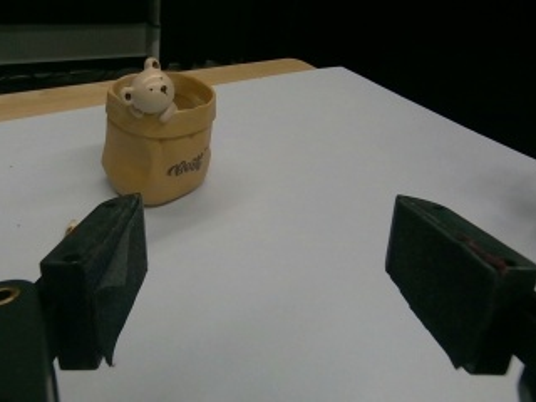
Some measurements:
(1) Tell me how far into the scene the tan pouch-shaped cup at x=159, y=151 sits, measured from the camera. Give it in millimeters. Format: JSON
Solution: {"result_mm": 250}
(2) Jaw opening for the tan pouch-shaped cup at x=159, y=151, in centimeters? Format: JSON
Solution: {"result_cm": 7.4}
